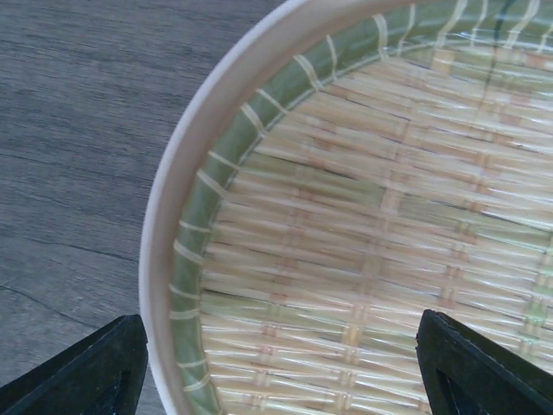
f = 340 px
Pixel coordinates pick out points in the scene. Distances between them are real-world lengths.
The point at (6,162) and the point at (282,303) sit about 15 cm from each other.
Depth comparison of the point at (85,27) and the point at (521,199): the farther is the point at (85,27).
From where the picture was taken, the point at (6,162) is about 16 cm away.
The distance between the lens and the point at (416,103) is 10 cm.
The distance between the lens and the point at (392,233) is 11 cm.
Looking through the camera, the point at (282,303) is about 11 cm away.
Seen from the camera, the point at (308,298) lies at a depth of 11 cm.
